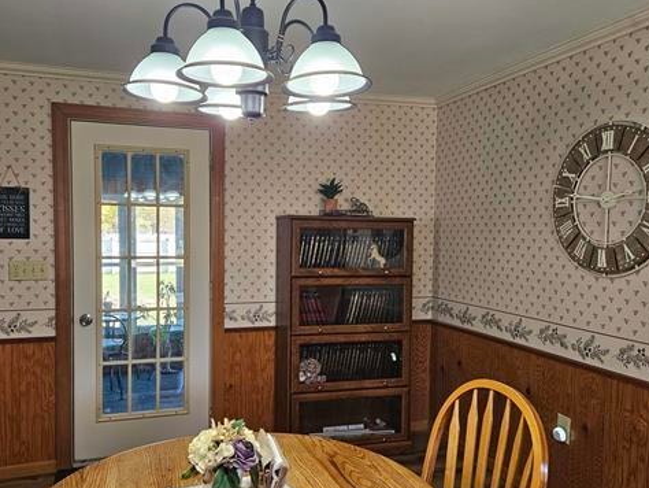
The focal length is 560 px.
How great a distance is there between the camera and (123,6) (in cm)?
236

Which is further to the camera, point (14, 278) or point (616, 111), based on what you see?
point (14, 278)

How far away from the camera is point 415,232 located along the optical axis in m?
4.00

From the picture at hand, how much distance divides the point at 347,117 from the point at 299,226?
898 millimetres

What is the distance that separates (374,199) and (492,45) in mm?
1333

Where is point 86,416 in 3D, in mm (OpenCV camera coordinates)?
(-1415, 1024, 3316)

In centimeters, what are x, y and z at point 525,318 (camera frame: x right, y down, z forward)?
(109, 41, 308)

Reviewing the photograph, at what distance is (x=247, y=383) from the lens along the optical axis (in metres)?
3.61

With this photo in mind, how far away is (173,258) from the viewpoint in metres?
3.46

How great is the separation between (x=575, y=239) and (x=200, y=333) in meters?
2.22

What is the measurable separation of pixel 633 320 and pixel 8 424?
3.30 metres

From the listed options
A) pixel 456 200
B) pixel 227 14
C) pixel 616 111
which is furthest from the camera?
pixel 456 200

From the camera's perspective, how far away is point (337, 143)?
150 inches

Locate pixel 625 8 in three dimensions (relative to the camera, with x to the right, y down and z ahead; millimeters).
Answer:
(1252, -977, 2395)

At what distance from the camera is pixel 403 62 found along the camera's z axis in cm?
314

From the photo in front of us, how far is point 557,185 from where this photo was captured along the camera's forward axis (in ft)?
9.39

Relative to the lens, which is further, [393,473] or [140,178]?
[140,178]

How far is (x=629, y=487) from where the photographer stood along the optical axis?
247 centimetres

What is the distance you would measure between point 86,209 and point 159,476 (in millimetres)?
2092

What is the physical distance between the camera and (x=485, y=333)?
3425 millimetres

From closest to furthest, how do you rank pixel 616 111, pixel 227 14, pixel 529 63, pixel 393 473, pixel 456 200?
pixel 227 14, pixel 393 473, pixel 616 111, pixel 529 63, pixel 456 200

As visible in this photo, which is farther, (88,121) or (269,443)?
(88,121)

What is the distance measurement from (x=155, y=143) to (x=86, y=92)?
1.54 ft
